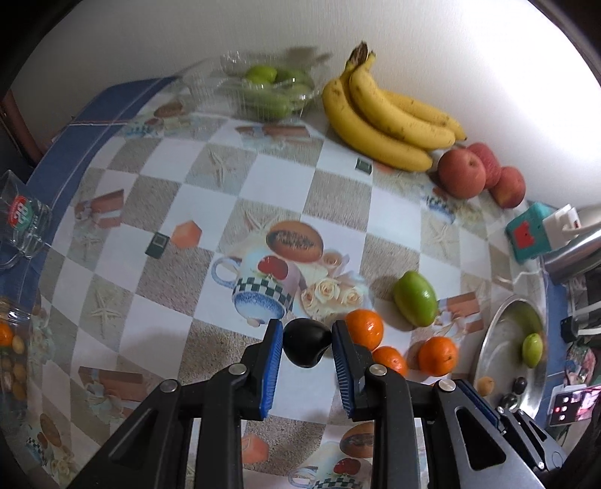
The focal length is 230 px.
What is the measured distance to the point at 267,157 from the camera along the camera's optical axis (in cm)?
23.4

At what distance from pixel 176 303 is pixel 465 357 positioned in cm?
30.4

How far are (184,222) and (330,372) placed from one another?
19.0 centimetres

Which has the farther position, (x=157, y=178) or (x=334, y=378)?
(x=157, y=178)

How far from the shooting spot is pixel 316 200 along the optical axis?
225 millimetres

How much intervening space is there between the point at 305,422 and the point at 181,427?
0.454 ft

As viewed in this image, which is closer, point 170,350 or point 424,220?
point 170,350

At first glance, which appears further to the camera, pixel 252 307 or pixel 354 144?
pixel 354 144

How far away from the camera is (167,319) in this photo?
6.70 inches

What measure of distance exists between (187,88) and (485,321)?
22.36 inches

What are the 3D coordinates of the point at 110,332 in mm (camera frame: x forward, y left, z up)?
(153, 182, -63)

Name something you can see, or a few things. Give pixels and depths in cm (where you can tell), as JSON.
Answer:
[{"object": "glass mug", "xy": [23, 226]}, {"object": "small black fruit", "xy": [306, 346], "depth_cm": 11.7}]

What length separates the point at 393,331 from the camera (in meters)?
0.198

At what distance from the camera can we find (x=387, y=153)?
243mm

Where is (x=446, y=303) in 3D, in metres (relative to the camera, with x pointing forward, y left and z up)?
(0.215, -0.154, -0.042)

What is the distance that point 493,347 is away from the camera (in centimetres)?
20.9

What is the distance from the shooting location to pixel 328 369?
0.589 feet

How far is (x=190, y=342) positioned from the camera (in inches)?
6.62
